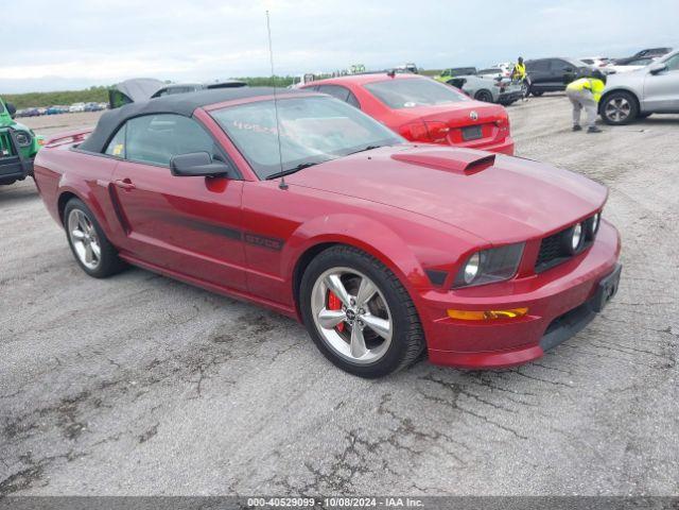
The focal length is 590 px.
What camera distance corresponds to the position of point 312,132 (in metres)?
3.97

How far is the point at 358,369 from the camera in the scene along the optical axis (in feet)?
10.4

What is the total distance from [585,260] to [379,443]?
4.69 feet

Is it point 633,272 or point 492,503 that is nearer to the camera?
point 492,503

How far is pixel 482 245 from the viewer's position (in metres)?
2.68

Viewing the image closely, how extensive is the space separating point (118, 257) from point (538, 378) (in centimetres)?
347

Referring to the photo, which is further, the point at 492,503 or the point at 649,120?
the point at 649,120

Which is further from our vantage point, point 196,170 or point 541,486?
point 196,170

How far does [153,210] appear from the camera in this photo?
414 cm

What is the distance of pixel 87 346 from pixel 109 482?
1.50m

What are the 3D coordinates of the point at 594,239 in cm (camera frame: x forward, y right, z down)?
(330, 143, -9)

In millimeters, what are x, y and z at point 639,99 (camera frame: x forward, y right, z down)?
(12133, 6185, -3207)

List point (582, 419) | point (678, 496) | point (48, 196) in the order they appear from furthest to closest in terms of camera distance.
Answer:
point (48, 196)
point (582, 419)
point (678, 496)

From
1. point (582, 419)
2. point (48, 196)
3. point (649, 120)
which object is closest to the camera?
point (582, 419)

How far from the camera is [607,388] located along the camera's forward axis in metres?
2.95

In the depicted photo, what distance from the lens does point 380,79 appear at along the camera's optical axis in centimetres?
791

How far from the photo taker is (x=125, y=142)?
15.0 ft

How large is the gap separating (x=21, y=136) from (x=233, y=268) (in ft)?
23.4

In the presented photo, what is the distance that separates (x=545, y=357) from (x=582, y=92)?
988cm

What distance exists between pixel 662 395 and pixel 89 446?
276 cm

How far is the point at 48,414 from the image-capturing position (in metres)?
3.08

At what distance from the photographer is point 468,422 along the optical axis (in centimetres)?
278

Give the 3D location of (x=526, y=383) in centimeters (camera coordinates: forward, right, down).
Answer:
(306, 98, 67)
